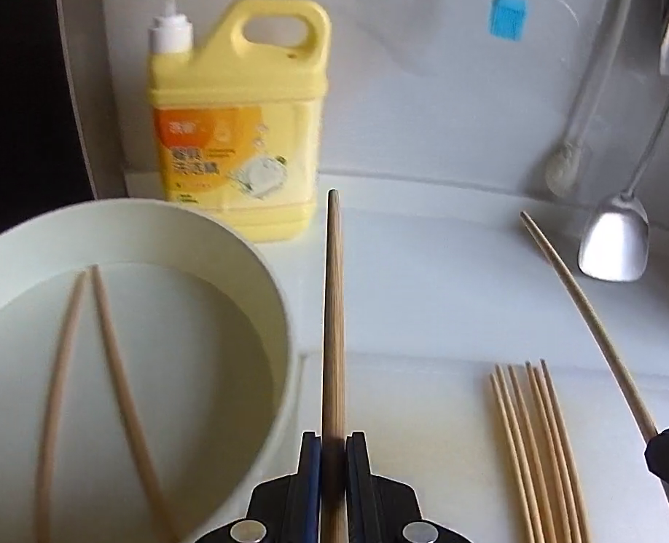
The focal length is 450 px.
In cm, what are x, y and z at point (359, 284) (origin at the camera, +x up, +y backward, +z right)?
(-1.1, -38.2, 2.1)

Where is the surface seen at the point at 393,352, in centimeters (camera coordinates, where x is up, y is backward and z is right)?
(-6.0, -32.9, 4.4)

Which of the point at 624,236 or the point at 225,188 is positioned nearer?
the point at 225,188

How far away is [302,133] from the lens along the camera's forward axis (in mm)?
340

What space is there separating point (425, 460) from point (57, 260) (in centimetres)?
32.0

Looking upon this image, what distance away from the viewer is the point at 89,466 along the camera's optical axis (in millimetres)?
216

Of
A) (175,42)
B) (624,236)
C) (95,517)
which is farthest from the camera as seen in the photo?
(624,236)

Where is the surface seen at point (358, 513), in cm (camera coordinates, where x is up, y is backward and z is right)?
(-4.8, -8.0, 0.5)

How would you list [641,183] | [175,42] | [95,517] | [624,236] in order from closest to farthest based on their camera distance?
1. [95,517]
2. [175,42]
3. [624,236]
4. [641,183]

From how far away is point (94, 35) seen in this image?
1.036 ft

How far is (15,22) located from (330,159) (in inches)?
12.86

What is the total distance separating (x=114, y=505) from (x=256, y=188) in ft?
0.858

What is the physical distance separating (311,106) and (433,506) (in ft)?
0.954

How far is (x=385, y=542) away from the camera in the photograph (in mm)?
72

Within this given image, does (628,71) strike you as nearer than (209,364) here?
No

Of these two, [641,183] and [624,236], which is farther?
[641,183]

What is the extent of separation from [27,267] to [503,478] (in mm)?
390

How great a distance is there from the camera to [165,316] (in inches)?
12.10

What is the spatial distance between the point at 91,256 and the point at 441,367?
0.292 m

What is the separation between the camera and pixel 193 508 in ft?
0.683

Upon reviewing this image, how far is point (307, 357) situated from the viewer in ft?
1.016

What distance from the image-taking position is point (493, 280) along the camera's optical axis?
40.7 centimetres

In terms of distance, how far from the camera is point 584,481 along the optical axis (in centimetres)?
24.6
